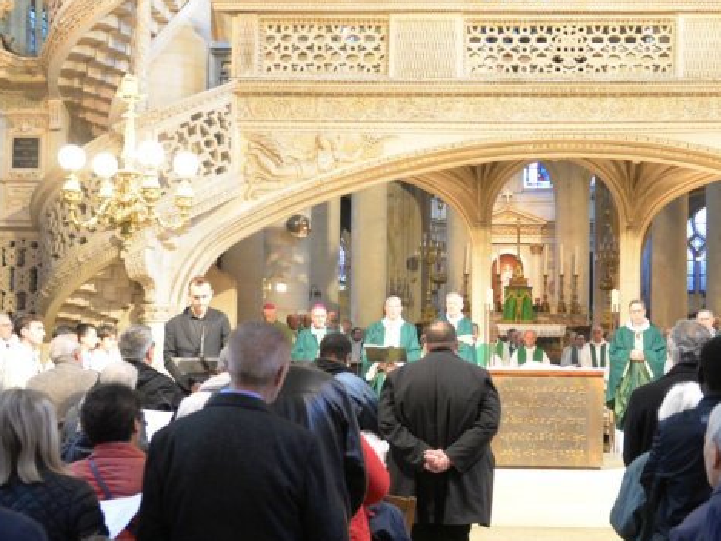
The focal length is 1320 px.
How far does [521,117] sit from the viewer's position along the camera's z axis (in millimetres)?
12567

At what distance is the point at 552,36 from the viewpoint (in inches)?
499

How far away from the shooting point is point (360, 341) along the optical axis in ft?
53.5

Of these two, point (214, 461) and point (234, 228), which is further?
point (234, 228)

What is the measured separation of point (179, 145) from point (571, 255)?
18.7 metres

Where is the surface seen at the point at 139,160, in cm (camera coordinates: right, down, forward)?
(-175, -88, 1093)

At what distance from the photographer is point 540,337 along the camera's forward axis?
21.1m

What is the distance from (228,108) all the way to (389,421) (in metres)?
6.66

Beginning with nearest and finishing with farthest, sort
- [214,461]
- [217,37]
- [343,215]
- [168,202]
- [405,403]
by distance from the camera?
[214,461] → [405,403] → [168,202] → [217,37] → [343,215]

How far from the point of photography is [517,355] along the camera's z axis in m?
13.4

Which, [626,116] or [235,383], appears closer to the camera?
[235,383]

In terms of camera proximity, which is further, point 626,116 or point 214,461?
point 626,116

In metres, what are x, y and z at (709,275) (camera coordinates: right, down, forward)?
(6.44, 0.09, 23.81)

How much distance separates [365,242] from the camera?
2299 centimetres

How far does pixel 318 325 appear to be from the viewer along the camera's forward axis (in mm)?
10672

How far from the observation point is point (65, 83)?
1359cm

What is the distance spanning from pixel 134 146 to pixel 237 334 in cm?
770

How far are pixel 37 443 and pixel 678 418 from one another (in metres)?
1.87

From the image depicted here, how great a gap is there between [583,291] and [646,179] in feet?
42.8

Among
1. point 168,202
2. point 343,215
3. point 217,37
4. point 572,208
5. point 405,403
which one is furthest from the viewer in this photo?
point 343,215

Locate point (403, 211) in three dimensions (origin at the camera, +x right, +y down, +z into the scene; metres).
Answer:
(1.22, -1.64, 36.66)

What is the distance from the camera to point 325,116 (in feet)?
41.9

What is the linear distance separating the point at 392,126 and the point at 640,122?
2.37 metres
